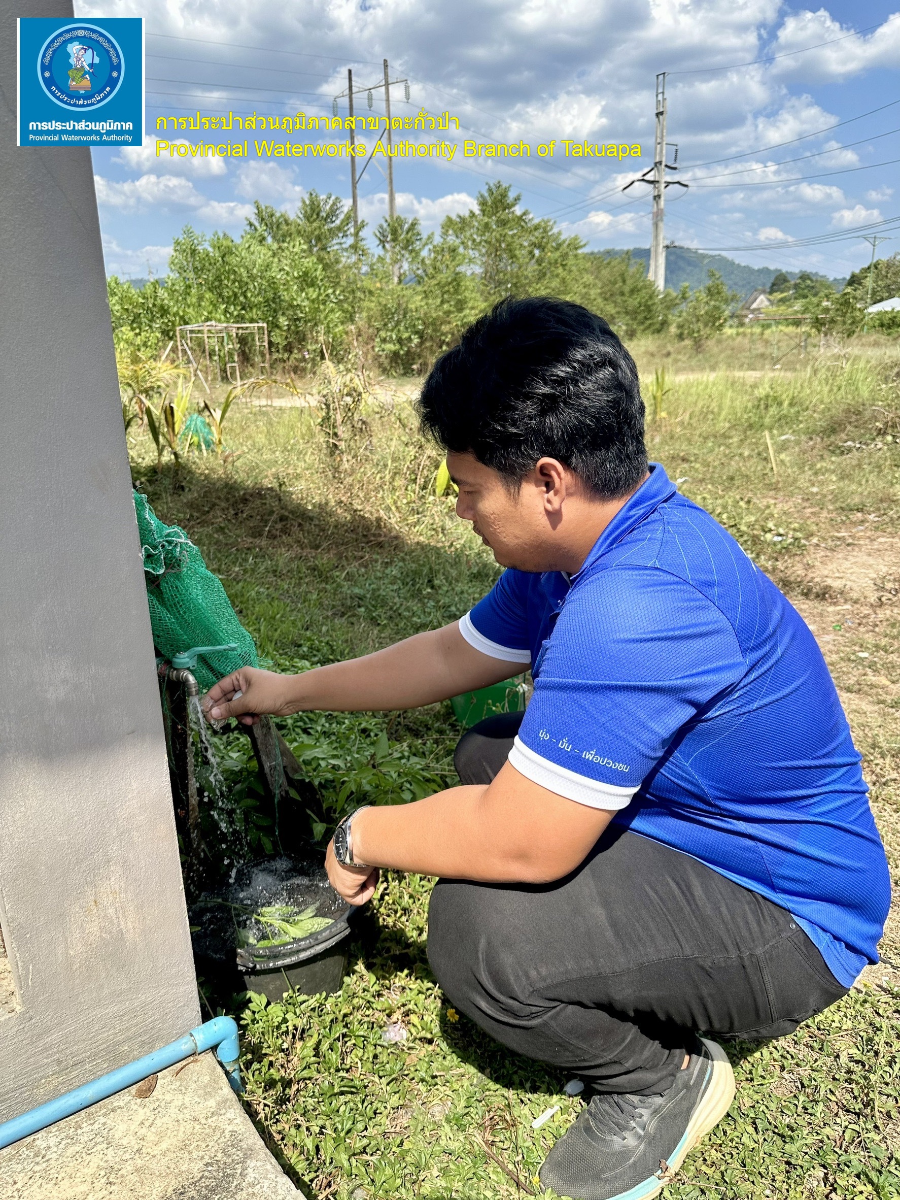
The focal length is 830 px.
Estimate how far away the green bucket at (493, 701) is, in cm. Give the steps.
Opposite edges: (454, 715), (526, 690)
Actual size ≈ 28.7 cm
Size in the image = √((526 - 454)² + (715 - 690)²) = 76 px
Depth = focal length · actual size / size in the image = 830 · 28.7 / 76 = 313.4 cm
